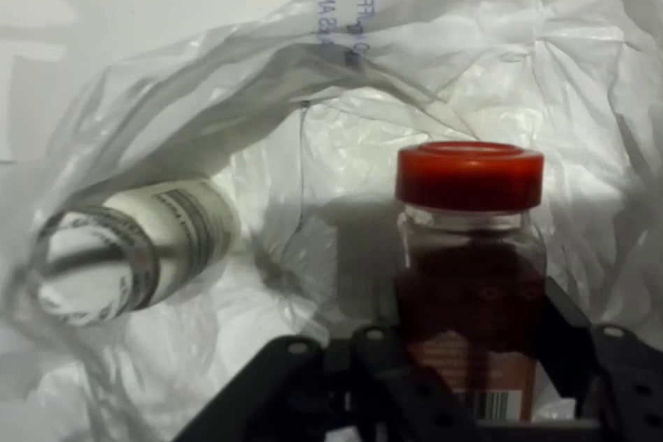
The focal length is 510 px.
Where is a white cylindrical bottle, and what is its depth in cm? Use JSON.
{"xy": [176, 224], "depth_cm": 19.1}
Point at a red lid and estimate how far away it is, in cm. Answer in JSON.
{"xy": [469, 183], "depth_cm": 13.6}
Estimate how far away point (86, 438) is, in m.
0.233
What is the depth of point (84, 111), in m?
0.211
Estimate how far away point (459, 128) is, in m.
0.213
